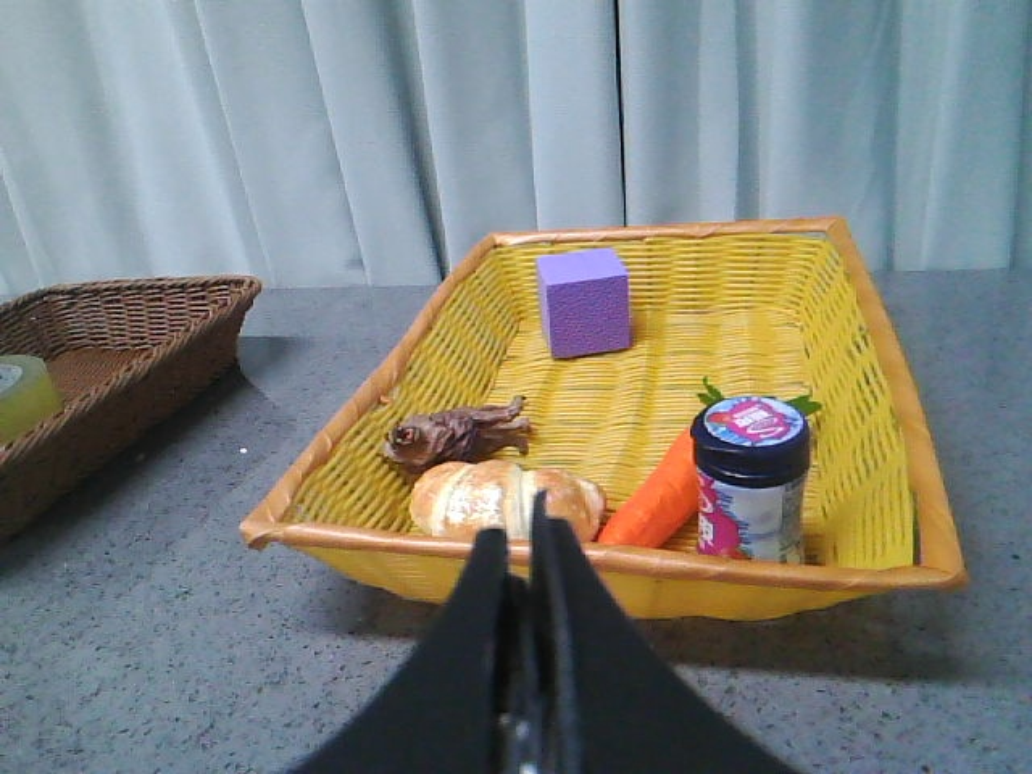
(1) Which way do you tap the purple foam cube seen at (582,286), right or left in this view, to open the gap between it and the jar seen at (750,439)?
Solution: left
(2) If you stuck a marker halfway between the bread roll seen at (460,499) and the carrot seen at (665,500), which side of the marker would the bread roll seen at (460,499) be on, right or left?
Solution: left
(3) If the camera faces along -z, as in OpenGL, which would have the smaller z coordinate, the purple foam cube seen at (582,286) or the jar seen at (750,439)?
Solution: the purple foam cube
(4) Reading the photo left to right like a line of English text, do you come to the jar seen at (750,439) after or before the photo's centre?
Solution: after
(5) Seen through the back of a slide of this image, which side holds the yellow basket seen at (765,307), left or right?
Solution: left
(6) A robot must reject the incorrect claim about distance to the camera. Which does it reject: the bread roll seen at (460,499) is nearer or the purple foam cube seen at (582,286) is nearer?
Solution: the purple foam cube is nearer
